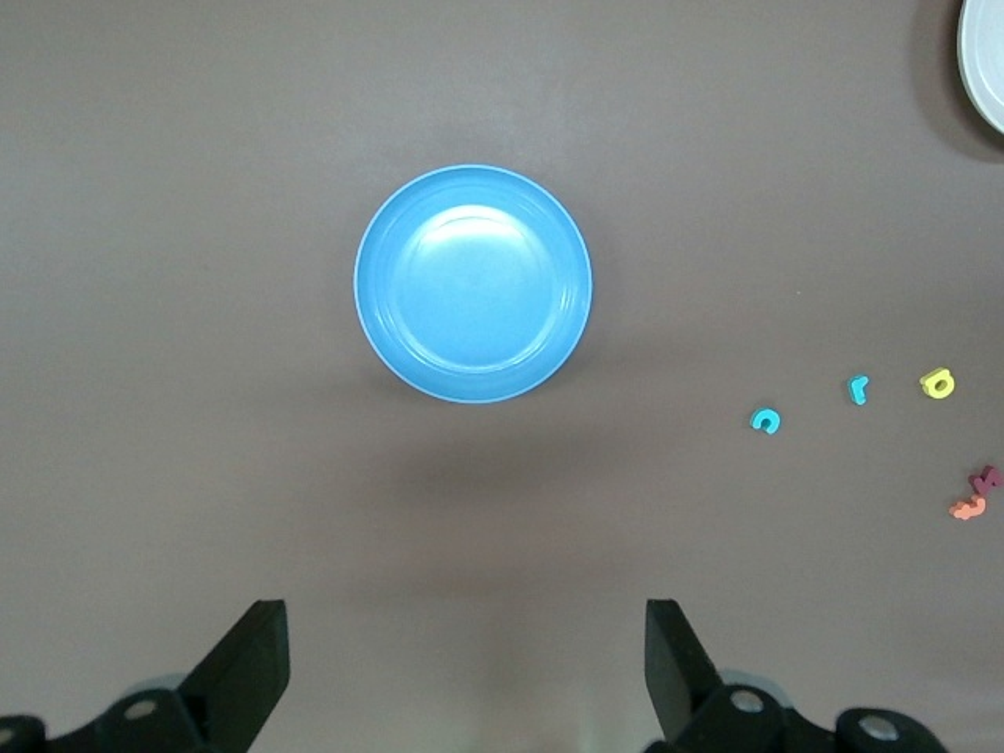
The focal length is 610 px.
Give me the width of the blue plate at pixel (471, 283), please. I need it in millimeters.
198
